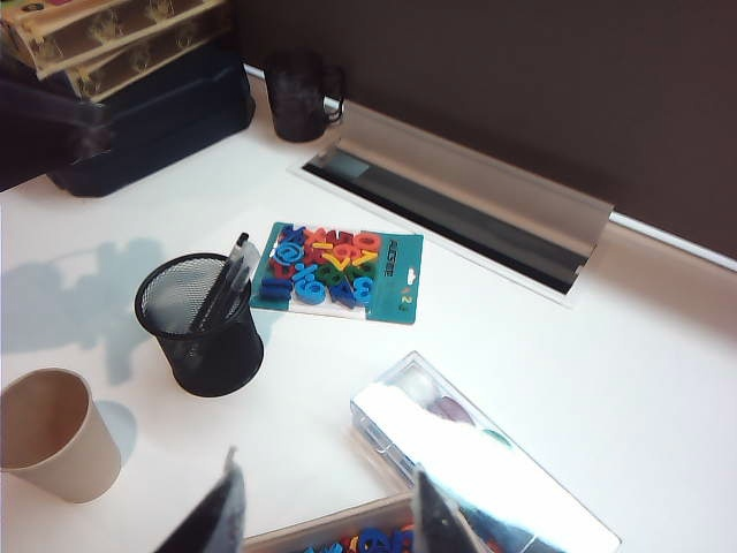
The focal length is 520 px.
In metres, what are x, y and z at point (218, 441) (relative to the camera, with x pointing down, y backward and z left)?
(0.141, -0.445, 0.133)

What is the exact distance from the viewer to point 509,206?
25.25 inches

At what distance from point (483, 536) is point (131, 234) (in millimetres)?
489

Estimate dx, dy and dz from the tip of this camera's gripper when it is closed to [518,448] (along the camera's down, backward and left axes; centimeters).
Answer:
(9.7, -30.9, -11.9)

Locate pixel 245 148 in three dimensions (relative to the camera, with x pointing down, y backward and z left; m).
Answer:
(-0.175, -0.724, 0.179)

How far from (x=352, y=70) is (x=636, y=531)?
60.3cm

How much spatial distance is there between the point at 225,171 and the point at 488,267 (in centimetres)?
36.5

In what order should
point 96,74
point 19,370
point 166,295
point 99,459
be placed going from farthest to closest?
point 96,74, point 19,370, point 166,295, point 99,459

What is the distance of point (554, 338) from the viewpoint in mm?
520

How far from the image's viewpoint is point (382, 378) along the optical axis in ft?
1.453

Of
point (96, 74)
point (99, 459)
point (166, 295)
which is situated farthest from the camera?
point (96, 74)

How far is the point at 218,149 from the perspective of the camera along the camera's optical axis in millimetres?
721

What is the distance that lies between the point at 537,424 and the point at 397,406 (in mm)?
130

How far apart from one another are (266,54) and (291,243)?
35.9 centimetres

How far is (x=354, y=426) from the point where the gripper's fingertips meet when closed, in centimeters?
37.1

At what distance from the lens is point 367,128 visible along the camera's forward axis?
708 mm

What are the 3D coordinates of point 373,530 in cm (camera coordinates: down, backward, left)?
(18.1, -37.2, 0.1)

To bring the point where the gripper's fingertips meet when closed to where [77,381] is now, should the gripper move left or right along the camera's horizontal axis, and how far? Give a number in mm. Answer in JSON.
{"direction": "left", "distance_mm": 207}

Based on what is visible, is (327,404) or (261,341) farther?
(261,341)

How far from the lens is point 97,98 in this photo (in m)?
0.629

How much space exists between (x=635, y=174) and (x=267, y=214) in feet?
1.367

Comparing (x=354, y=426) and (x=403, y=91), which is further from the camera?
(x=403, y=91)

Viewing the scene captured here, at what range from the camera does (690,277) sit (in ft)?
1.890

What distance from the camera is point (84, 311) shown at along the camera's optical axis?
53.4cm

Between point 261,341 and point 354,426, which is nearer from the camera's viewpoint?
point 354,426

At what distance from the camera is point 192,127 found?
0.684 meters

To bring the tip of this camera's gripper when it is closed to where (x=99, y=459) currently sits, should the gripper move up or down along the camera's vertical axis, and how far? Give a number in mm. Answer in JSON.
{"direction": "down", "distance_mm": 99}
